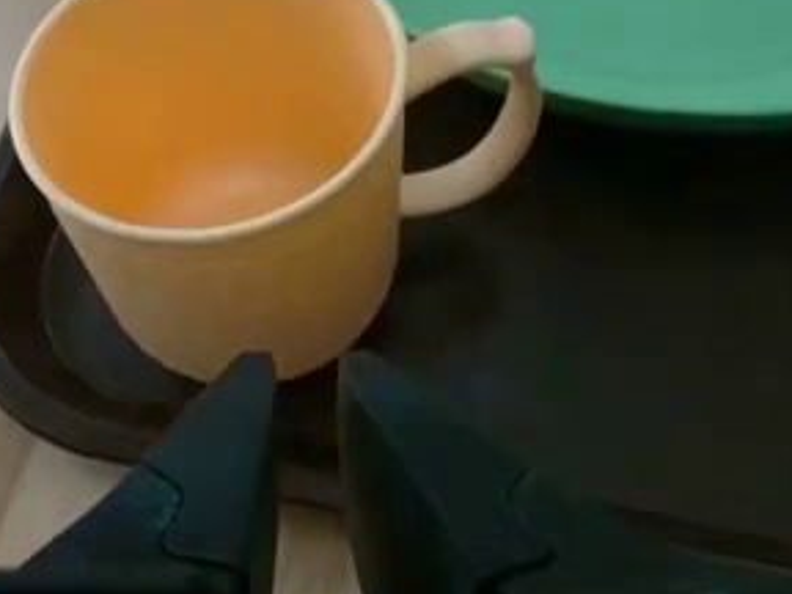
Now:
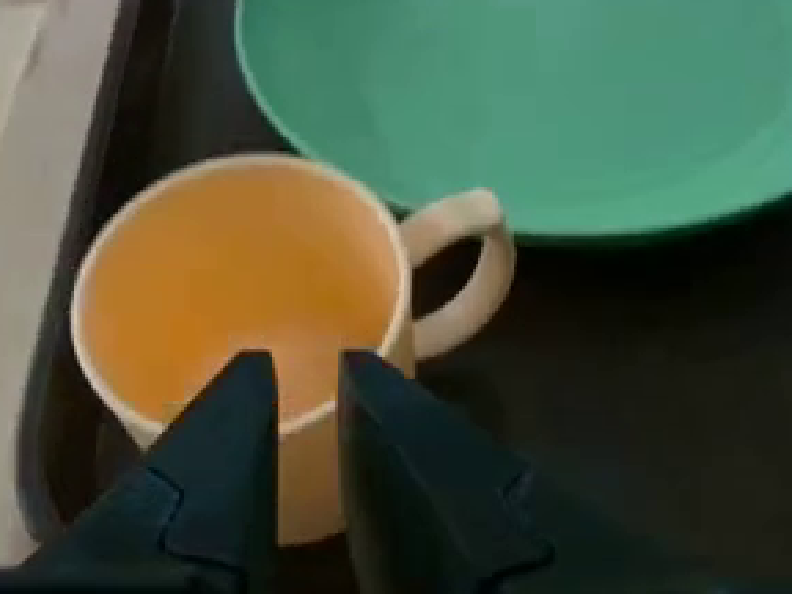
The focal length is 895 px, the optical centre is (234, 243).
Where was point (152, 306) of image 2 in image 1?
[114, 93]
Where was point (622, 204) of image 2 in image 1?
[683, 89]
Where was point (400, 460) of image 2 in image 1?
on the gripper
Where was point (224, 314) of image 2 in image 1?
[195, 119]
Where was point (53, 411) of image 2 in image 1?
[5, 203]
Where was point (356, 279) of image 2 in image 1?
[345, 90]
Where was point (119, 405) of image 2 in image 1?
[40, 181]
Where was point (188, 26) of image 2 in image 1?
out of view
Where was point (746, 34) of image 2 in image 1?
out of view
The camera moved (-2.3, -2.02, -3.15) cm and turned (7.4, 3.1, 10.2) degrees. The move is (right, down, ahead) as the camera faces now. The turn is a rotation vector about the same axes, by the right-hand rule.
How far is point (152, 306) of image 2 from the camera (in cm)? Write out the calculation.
In image 1: (114, 93)
Lens distortion: small
Without the rotation = (114, 93) rotated by (-7.4, -3.1, -10.2) degrees = (52, 236)
Shift in x = 52 - 152 = -100 px
Pixels from centre = 52 - 234 = -182 px
Depth = (focal length * move right - pixels from centre * move ahead) / shift = (895 * (-2.3) - (-182) * (-3.15)) / (-100) = (-2058.5 - 573.3) / (-100) = -2631.8 / (-100) = 26.3 cm
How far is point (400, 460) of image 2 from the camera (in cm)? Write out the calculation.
In image 1: it moves with the camera, so can't triangulate
Depth by eye ~ 7.9 cm
